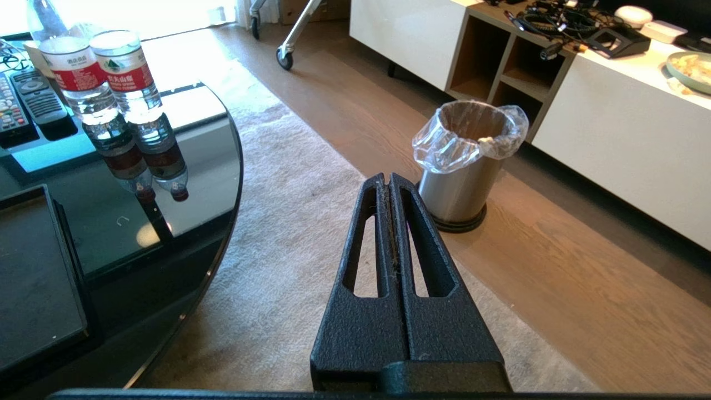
Q1. Is the spot at 118,157 nearer to the camera than the remote control near 34,94, or the other way round?
A. the remote control near 34,94
B. the spot at 118,157
A1. B

Q2. ok so the spot at 77,157 and the spot at 679,241, which one is further away from the camera in this shot
A. the spot at 679,241
B. the spot at 77,157
A2. A

Q3. What's the camera depth reading for the spot at 436,59?
A. 108.9 inches
B. 53.3 inches
C. 222.6 inches
A3. B

Q4. How far away does the spot at 574,320 sit from the point where this was shot?
A. 64.4 inches
B. 10.4 inches
C. 35.1 inches
D. 19.1 inches
A4. C

Q5. How far from the camera would you say the spot at 514,326 is?
A. 16.8 inches
B. 49.0 inches
C. 24.0 inches
D. 34.3 inches
A5. D

